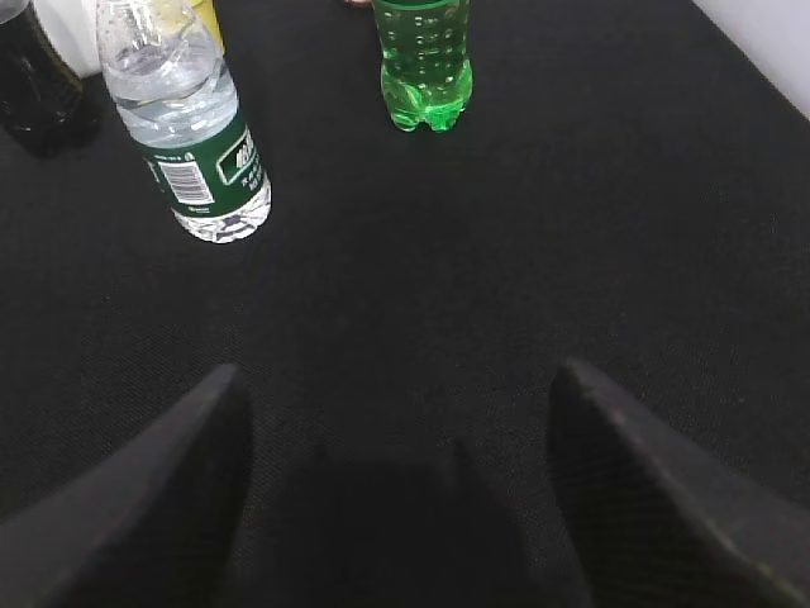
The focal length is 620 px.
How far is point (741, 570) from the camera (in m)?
0.07
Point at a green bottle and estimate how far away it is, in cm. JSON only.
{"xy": [423, 32], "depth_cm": 34.9}
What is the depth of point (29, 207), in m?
0.39
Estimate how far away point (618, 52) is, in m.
0.44
